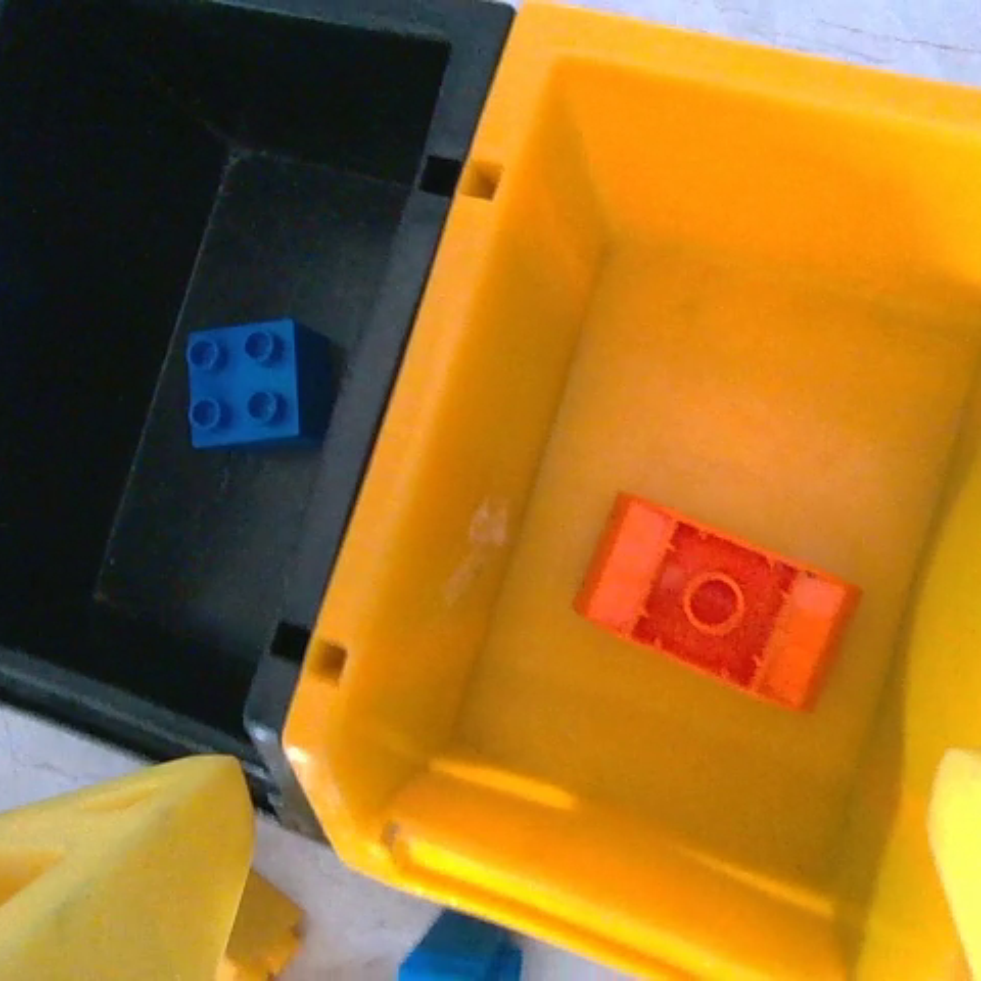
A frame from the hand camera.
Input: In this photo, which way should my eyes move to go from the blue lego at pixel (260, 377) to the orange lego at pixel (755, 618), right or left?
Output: Right
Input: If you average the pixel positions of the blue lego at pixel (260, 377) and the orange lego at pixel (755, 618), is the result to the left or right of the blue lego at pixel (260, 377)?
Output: Right
